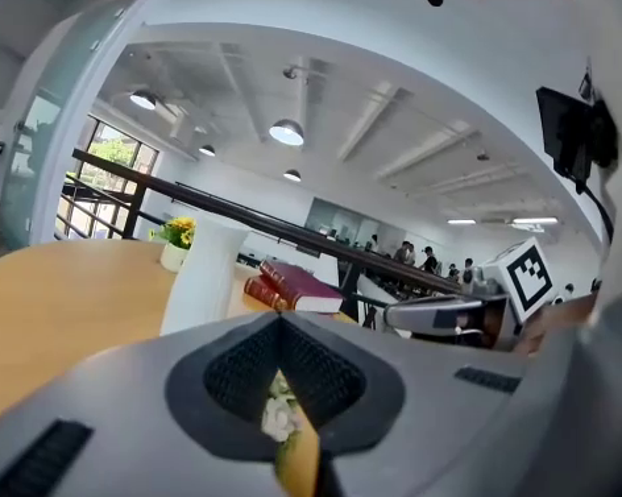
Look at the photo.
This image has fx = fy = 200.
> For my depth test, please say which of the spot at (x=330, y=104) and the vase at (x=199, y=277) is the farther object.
The spot at (x=330, y=104)
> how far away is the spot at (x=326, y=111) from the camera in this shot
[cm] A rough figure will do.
About 373 centimeters
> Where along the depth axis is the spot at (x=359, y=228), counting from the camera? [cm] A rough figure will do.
About 620 centimeters
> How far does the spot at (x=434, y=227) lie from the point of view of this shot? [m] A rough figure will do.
About 6.38 meters
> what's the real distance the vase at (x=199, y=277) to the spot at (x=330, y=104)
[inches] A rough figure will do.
About 173 inches
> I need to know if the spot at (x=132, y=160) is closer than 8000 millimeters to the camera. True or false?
True
